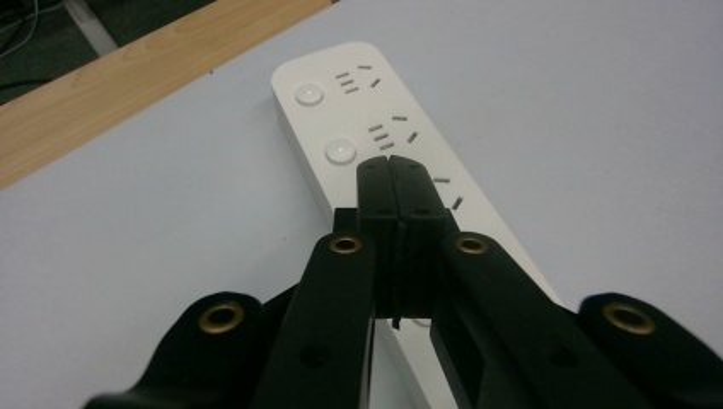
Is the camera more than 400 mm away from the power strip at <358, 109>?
Nope

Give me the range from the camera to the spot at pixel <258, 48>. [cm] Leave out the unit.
27.0

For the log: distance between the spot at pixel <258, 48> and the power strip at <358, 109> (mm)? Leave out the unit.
120

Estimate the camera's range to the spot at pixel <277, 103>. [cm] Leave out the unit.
21.3

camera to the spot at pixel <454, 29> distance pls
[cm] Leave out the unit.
28.1

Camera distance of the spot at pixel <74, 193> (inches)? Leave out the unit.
8.5

